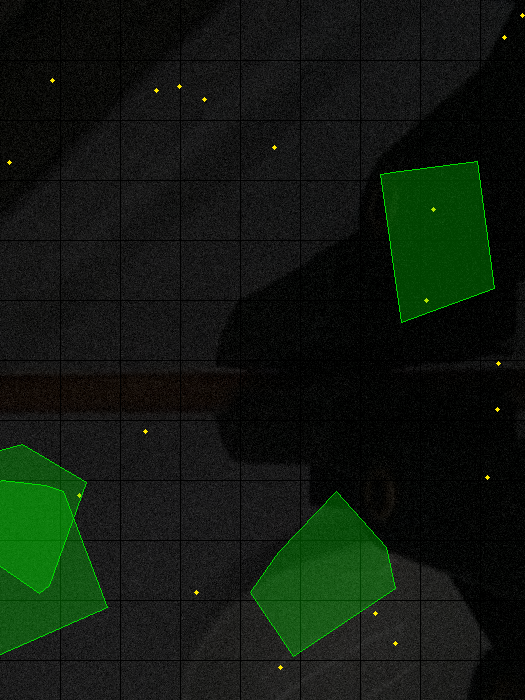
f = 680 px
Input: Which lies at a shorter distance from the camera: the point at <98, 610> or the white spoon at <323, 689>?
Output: The white spoon at <323, 689>, it seems.
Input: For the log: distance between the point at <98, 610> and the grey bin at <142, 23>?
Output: Around 11.9 cm, point to point.
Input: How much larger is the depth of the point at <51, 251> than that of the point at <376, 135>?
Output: Close to 2.4 cm.
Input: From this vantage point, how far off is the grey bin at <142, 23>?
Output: I'd estimate 14.0 cm.
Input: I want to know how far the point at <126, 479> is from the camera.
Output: Close to 14.2 cm.
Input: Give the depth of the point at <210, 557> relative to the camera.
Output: Roughly 13.3 cm from the viewpoint.
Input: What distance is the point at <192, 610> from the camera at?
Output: The point at <192, 610> sits about 13.3 cm away.
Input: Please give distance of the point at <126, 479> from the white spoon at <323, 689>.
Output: ~5.9 cm
